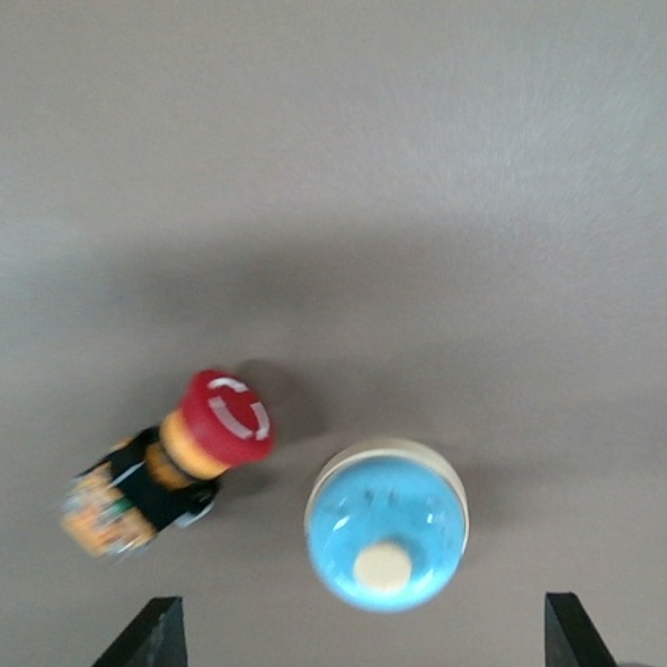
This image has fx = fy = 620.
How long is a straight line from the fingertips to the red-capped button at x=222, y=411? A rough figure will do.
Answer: 9 cm, roughly.
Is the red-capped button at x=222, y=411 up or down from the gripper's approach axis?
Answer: Go up.
